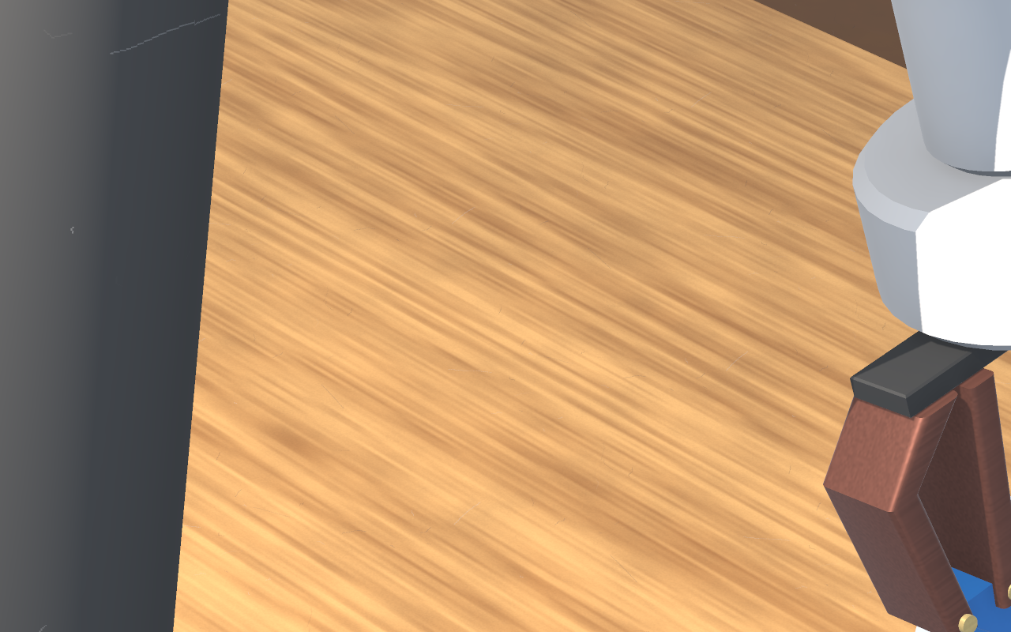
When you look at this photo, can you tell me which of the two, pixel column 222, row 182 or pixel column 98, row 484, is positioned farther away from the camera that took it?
Pixel column 222, row 182.

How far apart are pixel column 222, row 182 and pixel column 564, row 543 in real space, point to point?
Around 1.0 feet.

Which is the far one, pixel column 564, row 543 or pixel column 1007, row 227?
Pixel column 564, row 543.

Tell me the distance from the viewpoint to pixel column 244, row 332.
Around 4.5 feet.

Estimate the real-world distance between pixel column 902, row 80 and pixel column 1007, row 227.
Around 2.7 feet.

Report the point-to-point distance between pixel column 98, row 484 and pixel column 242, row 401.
Around 2.1 feet.

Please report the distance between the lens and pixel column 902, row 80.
Around 5.1 feet.

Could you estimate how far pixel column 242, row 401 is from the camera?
Around 4.3 feet.

